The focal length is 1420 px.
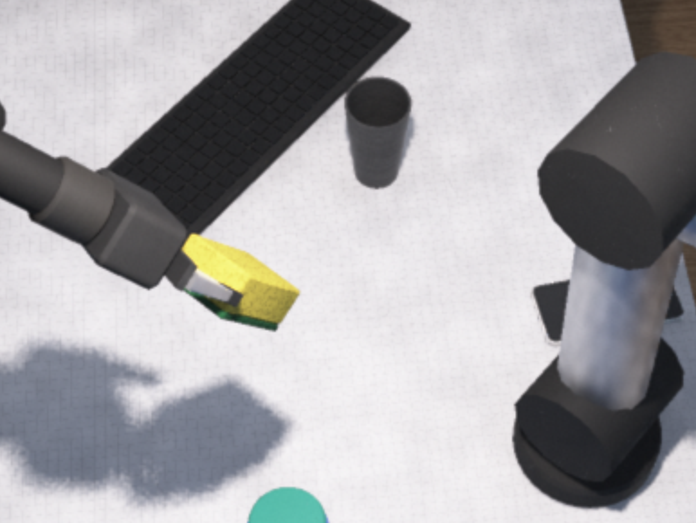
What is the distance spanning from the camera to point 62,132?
1569mm

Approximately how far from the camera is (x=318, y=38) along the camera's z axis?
1626 mm

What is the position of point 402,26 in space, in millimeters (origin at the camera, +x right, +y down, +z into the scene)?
(63, -269, 1637)

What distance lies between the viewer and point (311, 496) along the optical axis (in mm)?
1170

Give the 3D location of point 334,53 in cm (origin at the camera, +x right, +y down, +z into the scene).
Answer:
(-1.5, -23.3, 161.0)

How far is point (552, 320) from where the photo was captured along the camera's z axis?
1428 mm

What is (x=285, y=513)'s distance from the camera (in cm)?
116.2

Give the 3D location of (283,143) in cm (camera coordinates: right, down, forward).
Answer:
(-6.9, -12.7, 154.4)

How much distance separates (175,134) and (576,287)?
0.59 metres

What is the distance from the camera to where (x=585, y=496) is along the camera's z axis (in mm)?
1298

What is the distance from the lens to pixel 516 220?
150.5 centimetres

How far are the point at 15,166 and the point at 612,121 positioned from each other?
0.40 meters

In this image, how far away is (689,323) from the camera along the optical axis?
1.44 metres

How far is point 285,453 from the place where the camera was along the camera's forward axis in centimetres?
135.5
